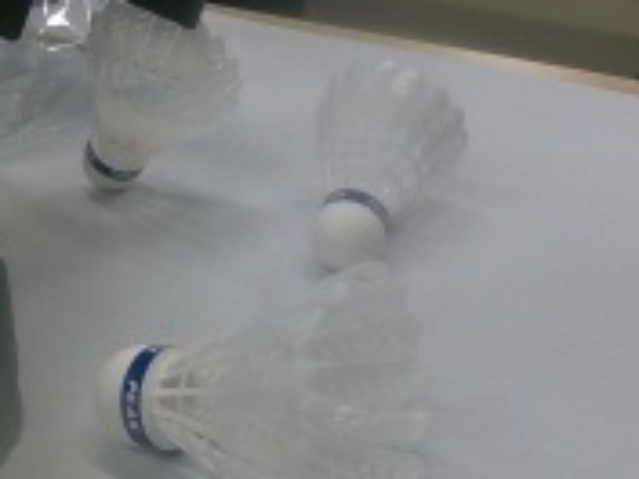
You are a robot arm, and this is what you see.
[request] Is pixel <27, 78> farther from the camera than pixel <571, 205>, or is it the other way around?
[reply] Pixel <27, 78>
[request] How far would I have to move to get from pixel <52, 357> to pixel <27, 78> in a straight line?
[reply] ~29.7 cm
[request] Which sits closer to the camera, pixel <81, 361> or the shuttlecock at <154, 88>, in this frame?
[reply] Pixel <81, 361>
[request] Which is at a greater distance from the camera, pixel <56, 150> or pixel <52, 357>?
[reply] Pixel <56, 150>
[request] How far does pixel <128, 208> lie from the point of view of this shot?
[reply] ~32.9 cm
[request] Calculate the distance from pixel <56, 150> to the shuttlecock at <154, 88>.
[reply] ~10.2 cm
